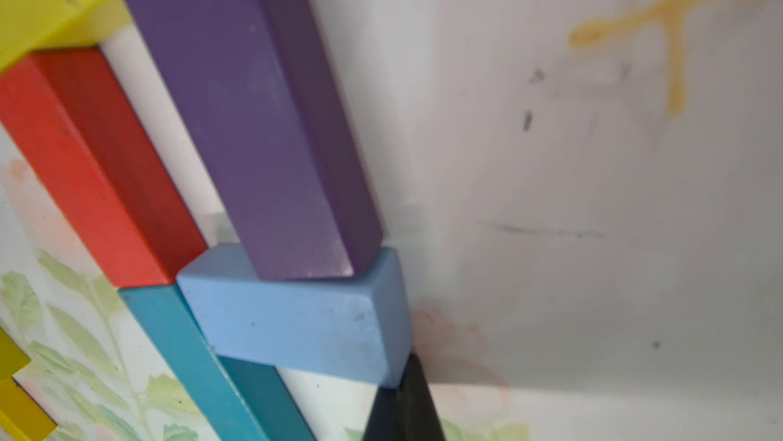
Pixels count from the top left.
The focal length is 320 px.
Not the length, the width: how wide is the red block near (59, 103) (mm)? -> 30mm
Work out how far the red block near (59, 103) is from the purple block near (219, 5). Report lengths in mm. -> 54mm
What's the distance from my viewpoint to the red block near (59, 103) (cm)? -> 7.3cm
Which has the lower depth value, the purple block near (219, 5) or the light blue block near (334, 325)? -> the purple block
